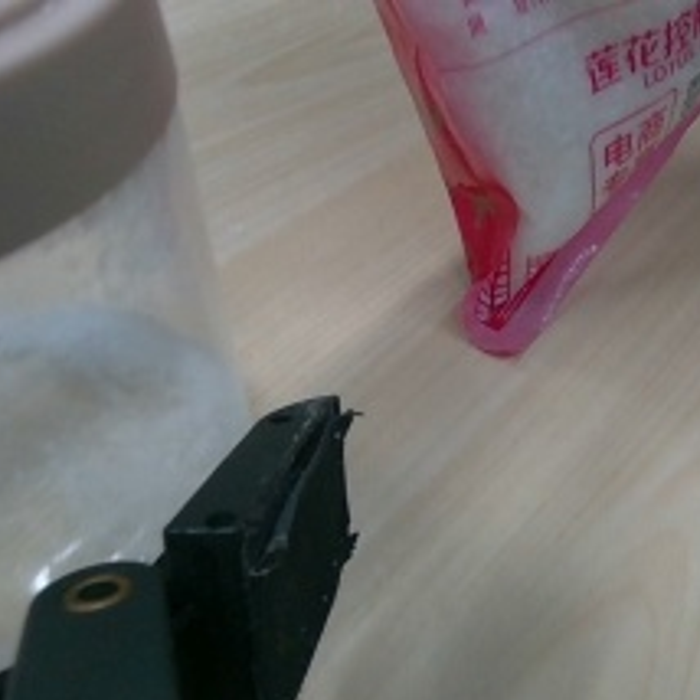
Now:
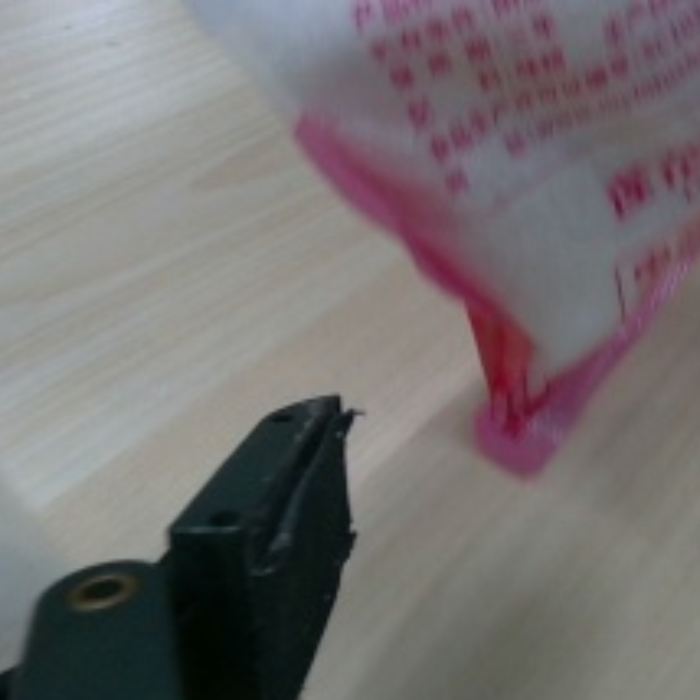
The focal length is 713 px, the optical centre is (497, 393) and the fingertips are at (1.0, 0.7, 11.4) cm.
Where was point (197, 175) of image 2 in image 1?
[244, 73]
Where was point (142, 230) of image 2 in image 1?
[199, 114]
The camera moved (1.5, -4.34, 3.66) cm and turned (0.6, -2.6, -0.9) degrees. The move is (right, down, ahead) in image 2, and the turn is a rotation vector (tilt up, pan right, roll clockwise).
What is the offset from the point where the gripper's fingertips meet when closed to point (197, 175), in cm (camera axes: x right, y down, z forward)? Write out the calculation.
Match in image 1: (244, 73)
Lens distortion: small
Corrected for the turn = (244, 73) rotated by (-0.6, 2.6, 0.9) degrees = (286, 83)
Disparity in y = 83 − 175 = -92 px
Pixels from centre = 83 − 393 = -310 px
Depth = (focal length × move down − pixels from centre × move ahead) / disparity = (713 × (-4.34) − (-310) × 3.66) / (-92) = (-3094.42 − (-1134.6)) / (-92) = -1959.82 / (-92) = 21.3 cm
Right of the camera = (x − centre x) × depth / focal length = (197 − 497) × 21.3 / 713 = -9.0 cm
Down from the camera = (y − centre y) × depth / focal length = (175 − 393) × 21.3 / 713 = -6.5 cm
From the fingertips = (right, down, depth) − fingertips = (-9.0, -6.5, 21.3) − (1.0, 0.7, 11.4) = (-10.0, -7.2, 9.9) cm
Between the fingers? no
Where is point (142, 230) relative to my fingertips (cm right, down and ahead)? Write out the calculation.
Match in image 1: (199, 114)
Lens distortion: small
Corrected for the turn = (199, 114) rotated by (-0.6, 2.6, 0.9) degrees = (242, 123)
Disparity in y = 123 − 230 = -107 px
Pixels from centre = 123 − 393 = -270 px
Depth = (focal length × move down − pixels from centre × move ahead) / disparity = (713 × (-4.34) − (-270) × 3.66) / (-107) = (-3094.42 − (-988.2)) / (-107) = -2106.22 / (-107) = 19.7 cm
Right of the camera = (x − centre x) × depth / focal length = (142 − 497) × 19.7 / 713 = -9.8 cm
Down from the camera = (y − centre y) × depth / focal length = (230 − 393) × 19.7 / 713 = -4.5 cm
From the fingertips = (right, down, depth) − fingertips = (-9.8, -4.5, 19.7) − (1.0, 0.7, 11.4) = (-10.8, -5.2, 8.3) cm
Between the fingers? no
